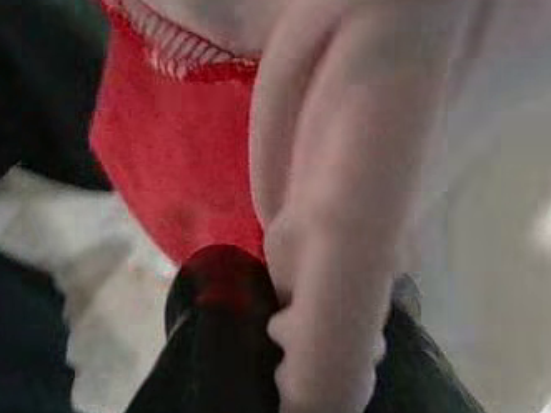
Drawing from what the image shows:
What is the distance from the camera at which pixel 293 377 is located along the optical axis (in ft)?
0.198

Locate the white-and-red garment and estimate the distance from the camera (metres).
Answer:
(368,179), 0.061 metres

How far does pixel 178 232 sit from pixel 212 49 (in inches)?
1.88

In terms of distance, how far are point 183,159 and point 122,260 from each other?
0.862 metres

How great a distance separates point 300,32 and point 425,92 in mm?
13

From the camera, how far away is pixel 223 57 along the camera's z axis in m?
0.090

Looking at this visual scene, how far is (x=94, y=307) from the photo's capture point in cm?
92.6

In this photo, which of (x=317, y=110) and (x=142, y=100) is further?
(x=142, y=100)

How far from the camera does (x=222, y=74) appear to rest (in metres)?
0.093

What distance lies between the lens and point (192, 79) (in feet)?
0.329

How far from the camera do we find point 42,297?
754 mm

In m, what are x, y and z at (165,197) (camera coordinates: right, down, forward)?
(-0.021, -0.002, 0.127)

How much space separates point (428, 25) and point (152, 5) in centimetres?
4.7

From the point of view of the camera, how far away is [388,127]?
62 millimetres

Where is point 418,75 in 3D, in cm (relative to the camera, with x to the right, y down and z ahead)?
(1.3, -1.2, 6.3)

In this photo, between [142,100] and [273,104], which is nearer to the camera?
[273,104]

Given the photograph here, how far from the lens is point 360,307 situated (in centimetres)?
6.1
